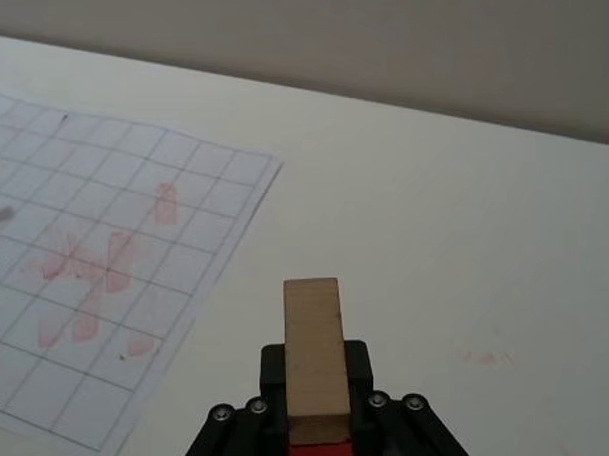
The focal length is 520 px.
the stamp at 315,361 depth: 0.157 metres.
the surface at 175,406 ↔ the stamp at 315,361 distance: 0.114 metres.
the surface at 9,390 camera depth: 0.247 metres.
the surface at 143,265 compared to the surface at 142,54, nearer: The surface at 143,265.
farther from lens, the surface at 94,103 or the surface at 175,406: The surface at 94,103.
depth reading for the surface at 342,90: 0.387 metres.
the surface at 186,255 depth from viewpoint: 0.294 metres.
